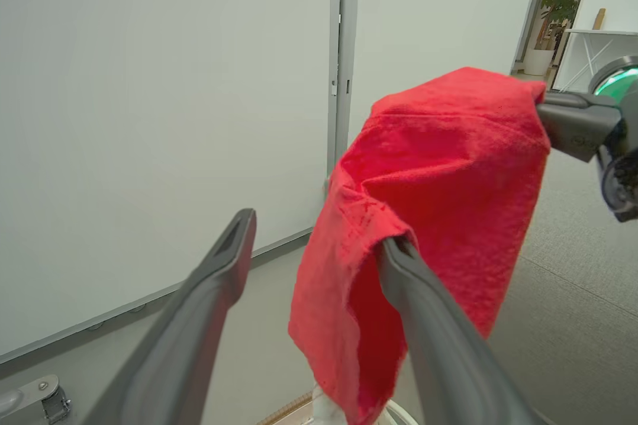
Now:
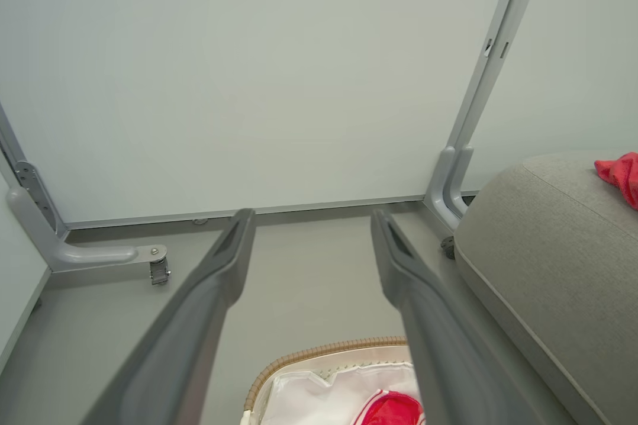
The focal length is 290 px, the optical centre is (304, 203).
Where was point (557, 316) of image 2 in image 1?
hidden
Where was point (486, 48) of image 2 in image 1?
[333, 84]
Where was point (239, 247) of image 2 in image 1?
on the gripper
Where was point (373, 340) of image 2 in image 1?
[296, 405]
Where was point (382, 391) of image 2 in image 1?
out of view
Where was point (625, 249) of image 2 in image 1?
hidden
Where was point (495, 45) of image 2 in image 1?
[339, 83]
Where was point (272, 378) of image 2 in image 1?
out of view
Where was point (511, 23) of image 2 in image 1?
[345, 64]
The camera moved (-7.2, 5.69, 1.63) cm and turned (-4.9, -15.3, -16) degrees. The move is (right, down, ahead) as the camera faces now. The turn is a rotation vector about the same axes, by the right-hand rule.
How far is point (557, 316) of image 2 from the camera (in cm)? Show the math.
Same point in image 1: hidden, so can't triangulate
Estimated depth ≈ 43.3 cm
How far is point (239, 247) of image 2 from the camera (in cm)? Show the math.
Same point in image 1: it moves with the camera, so can't triangulate
Estimated depth ≈ 8.4 cm
